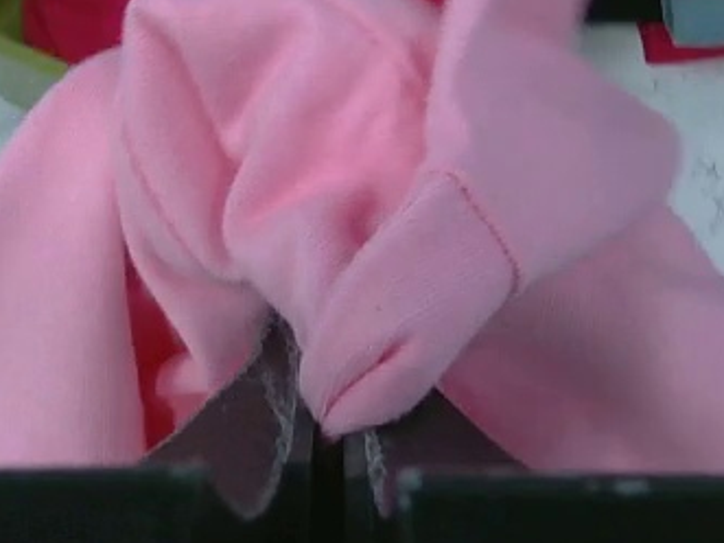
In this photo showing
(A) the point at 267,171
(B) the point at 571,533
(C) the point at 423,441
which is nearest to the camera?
(B) the point at 571,533

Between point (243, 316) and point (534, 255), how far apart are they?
0.047 metres

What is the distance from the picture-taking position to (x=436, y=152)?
98mm

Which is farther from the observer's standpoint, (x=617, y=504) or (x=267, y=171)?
(x=267, y=171)

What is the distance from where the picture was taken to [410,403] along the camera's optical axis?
0.308 feet

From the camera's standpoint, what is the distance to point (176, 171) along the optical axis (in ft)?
0.401

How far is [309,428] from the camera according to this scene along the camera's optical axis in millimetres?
90

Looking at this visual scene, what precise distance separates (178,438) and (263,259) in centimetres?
3.1

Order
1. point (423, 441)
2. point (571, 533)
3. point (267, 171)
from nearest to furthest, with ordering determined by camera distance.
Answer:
point (571, 533)
point (423, 441)
point (267, 171)

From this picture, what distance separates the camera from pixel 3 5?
595 millimetres

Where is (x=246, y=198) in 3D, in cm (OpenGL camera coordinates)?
(-1.6, 1.0, -11.6)

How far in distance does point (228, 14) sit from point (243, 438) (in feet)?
0.208

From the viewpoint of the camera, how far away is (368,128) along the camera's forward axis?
113mm

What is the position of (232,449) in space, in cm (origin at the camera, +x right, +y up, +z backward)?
(-1.2, -1.7, -8.2)

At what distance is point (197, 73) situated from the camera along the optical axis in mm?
122

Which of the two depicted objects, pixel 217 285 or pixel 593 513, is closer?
pixel 593 513

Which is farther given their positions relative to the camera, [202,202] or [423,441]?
[202,202]

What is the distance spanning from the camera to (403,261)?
0.308 ft

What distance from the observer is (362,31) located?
114mm

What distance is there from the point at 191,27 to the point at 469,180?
0.051 m

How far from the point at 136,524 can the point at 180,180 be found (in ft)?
0.305

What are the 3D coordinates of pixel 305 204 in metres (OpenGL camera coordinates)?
(-0.007, 0.009, -0.111)

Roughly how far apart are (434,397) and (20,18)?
0.600m
